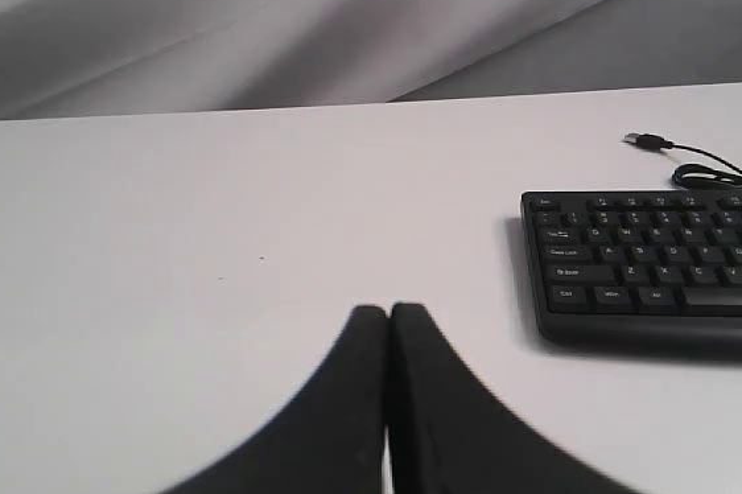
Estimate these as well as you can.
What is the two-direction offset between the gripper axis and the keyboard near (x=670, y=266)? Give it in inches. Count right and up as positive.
[6.4, -3.7]
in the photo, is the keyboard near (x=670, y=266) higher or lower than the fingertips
higher
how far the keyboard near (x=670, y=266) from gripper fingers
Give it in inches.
12.0
